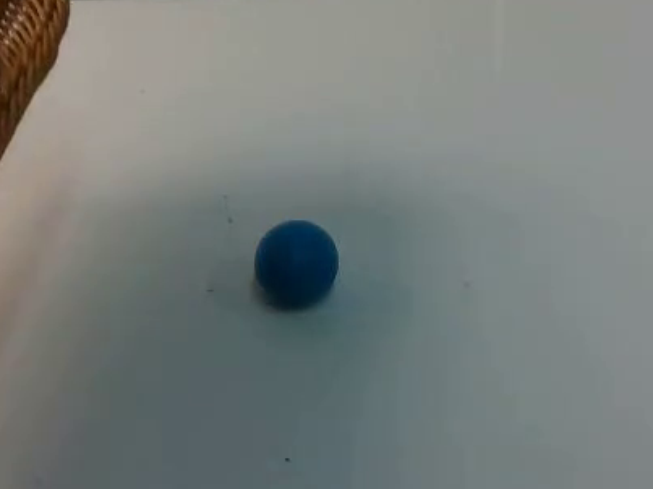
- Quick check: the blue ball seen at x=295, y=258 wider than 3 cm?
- Yes
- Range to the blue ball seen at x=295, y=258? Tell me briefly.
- The range from the camera to the blue ball seen at x=295, y=258 is 50.3 cm.
